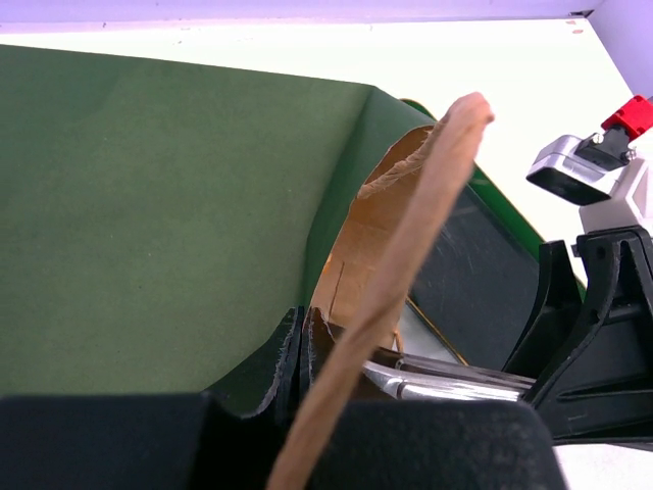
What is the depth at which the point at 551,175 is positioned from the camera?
22.9cm

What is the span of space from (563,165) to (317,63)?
1.010 feet

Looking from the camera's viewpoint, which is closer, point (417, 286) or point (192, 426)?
point (192, 426)

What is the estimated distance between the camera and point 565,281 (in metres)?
0.26

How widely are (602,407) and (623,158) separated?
0.430ft

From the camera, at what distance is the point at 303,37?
44.8cm

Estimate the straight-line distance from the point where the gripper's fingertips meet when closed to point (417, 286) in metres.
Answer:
0.26

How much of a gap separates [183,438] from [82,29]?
0.46 meters

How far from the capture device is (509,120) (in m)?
0.52

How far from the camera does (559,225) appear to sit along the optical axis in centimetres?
48.5

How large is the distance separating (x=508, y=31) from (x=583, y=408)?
1.884 feet

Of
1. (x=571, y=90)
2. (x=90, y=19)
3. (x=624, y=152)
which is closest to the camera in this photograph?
(x=624, y=152)

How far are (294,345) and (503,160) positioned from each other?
1.517 ft

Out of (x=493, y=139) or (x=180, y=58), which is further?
(x=493, y=139)

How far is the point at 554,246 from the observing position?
10.25 inches

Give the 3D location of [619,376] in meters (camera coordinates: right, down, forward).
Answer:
(0.144, 0.064, 0.198)

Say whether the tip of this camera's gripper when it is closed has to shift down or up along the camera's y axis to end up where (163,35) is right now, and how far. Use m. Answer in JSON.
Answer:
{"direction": "up", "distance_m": 0.235}

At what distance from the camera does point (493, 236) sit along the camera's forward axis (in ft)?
1.44

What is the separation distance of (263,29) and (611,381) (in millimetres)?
445

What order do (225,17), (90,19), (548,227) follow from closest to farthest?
(90,19) → (225,17) → (548,227)

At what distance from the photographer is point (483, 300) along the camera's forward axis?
16.06 inches

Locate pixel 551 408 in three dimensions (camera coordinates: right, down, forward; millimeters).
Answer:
(111, 82, 200)

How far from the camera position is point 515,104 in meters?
0.53

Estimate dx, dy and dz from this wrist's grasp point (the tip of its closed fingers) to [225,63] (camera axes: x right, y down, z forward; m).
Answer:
(-0.101, -0.213, 0.256)

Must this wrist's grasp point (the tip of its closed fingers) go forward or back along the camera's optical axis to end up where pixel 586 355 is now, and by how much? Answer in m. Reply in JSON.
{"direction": "forward", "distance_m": 0.051}

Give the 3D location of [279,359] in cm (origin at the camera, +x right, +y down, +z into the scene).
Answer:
(-1.3, 2.7, 9.5)

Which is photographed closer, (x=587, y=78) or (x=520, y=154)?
(x=520, y=154)
